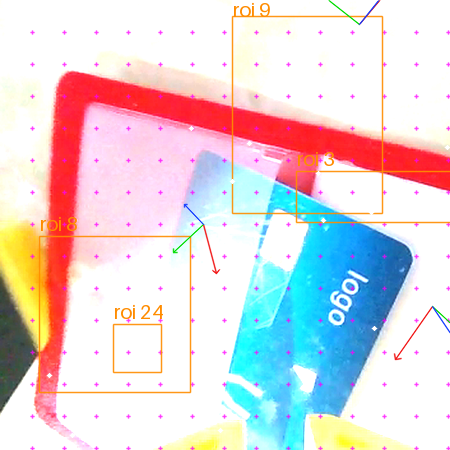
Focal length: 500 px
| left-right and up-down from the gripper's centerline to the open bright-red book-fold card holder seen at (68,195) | left: 0.060 m; up: 0.025 m |
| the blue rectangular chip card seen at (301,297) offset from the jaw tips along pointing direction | 0.024 m |
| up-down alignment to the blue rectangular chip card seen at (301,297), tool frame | up: 0.017 m |
